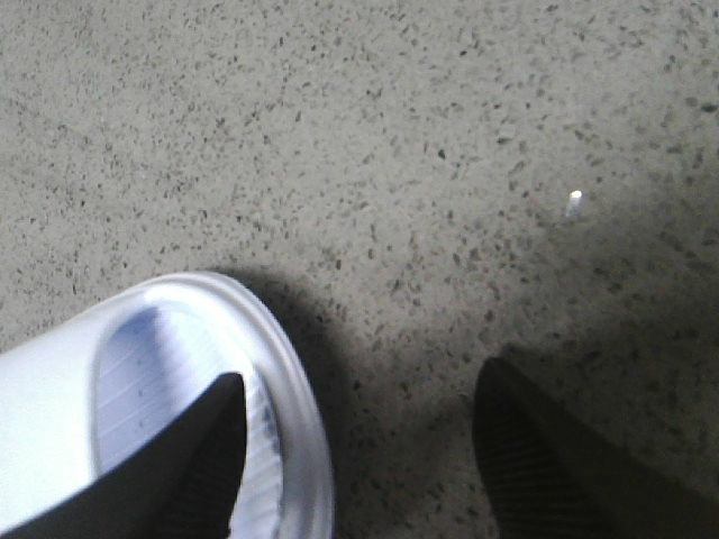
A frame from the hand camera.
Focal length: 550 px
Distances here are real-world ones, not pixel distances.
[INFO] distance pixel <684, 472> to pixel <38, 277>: 229 millimetres
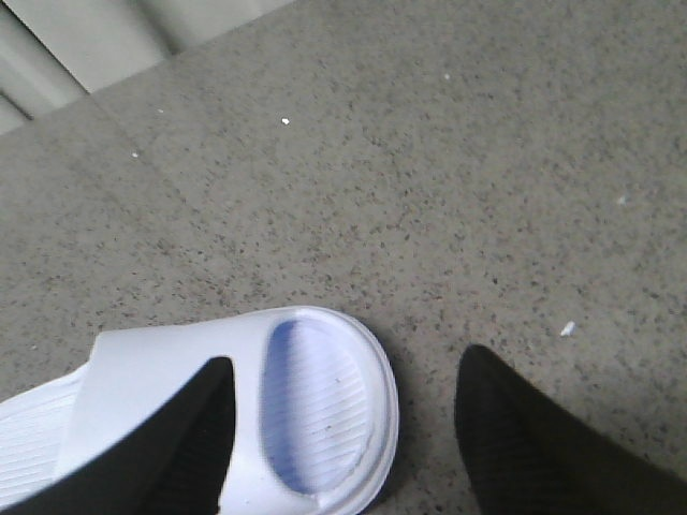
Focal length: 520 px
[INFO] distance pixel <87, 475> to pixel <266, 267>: 231 millimetres
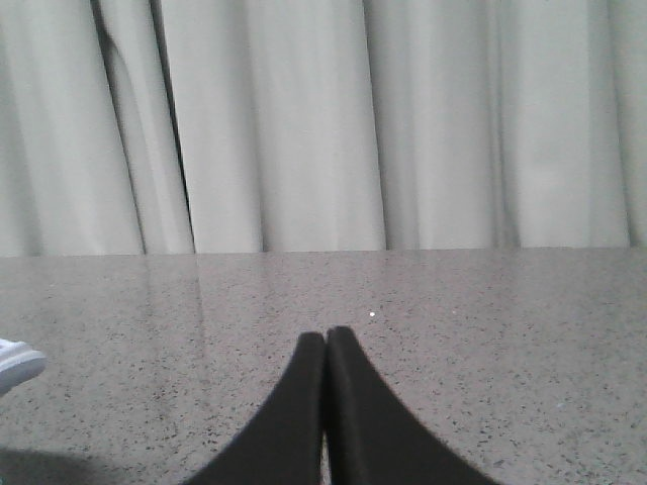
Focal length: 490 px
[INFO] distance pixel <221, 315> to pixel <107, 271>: 244 millimetres
